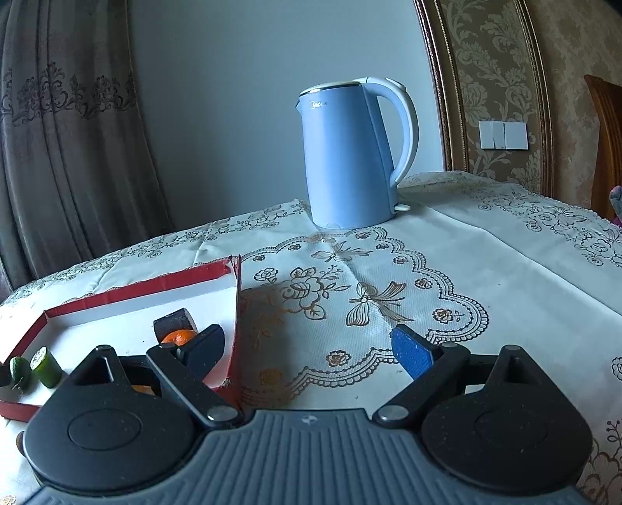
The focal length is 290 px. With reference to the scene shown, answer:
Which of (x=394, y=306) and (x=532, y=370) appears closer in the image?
(x=532, y=370)

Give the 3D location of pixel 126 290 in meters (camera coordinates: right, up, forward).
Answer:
(-0.227, -0.039, 0.309)

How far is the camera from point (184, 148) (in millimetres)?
1139

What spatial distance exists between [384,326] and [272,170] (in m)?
1.011

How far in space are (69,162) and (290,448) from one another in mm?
1171

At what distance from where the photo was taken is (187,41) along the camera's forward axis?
0.927 m

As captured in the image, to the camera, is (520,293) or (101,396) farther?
(520,293)

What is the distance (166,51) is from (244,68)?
1.426 ft

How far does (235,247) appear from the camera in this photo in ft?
1.509

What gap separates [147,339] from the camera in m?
0.261

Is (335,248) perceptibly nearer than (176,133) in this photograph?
Yes

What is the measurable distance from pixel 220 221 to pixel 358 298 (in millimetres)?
462

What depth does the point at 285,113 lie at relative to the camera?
101.8 centimetres

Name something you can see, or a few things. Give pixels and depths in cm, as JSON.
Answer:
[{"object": "blue kettle", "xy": [350, 155], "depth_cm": 41.2}]

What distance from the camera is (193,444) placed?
0.151ft

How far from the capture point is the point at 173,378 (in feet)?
0.229

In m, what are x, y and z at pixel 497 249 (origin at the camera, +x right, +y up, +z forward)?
(0.228, 0.011, 0.299)

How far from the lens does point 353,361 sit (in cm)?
20.4
